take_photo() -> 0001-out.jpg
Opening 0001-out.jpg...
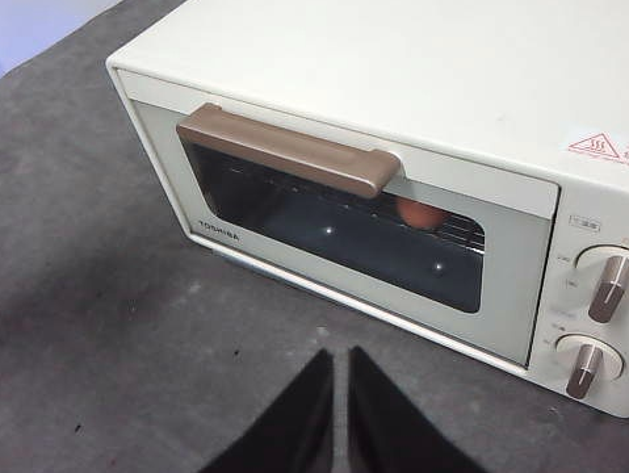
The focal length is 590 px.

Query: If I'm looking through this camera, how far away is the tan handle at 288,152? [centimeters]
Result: about 32.5 cm
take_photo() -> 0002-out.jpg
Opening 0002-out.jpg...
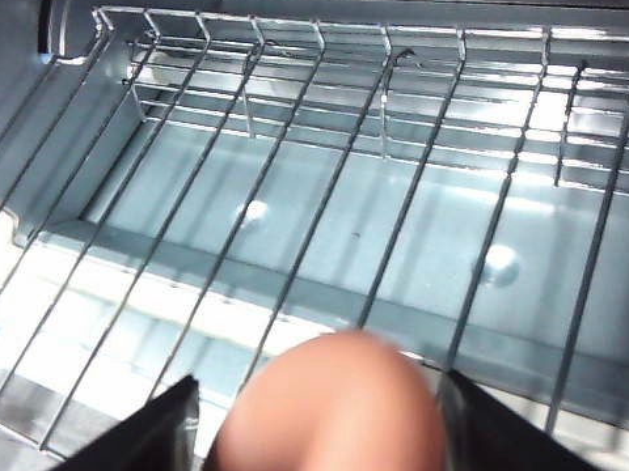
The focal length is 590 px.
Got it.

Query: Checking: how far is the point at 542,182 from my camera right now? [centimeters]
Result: about 21.1 cm
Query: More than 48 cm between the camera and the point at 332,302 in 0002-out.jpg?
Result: no
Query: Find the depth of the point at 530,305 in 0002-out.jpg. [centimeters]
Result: about 18.9 cm
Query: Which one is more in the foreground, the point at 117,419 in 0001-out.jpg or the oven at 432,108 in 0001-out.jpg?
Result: the oven at 432,108 in 0001-out.jpg
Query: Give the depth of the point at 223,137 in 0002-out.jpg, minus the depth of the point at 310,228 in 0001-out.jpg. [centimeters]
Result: -23.2 cm
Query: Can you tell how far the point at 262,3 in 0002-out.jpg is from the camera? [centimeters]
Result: about 30.6 cm
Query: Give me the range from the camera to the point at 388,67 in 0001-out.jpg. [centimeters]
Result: about 33.8 cm
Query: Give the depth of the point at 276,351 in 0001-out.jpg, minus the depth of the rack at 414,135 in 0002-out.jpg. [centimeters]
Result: 21.5 cm
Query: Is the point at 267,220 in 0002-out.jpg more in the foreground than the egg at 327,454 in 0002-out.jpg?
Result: no
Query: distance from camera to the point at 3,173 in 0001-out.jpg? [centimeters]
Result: about 66.2 cm
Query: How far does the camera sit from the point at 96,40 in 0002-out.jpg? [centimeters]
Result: about 25.6 cm
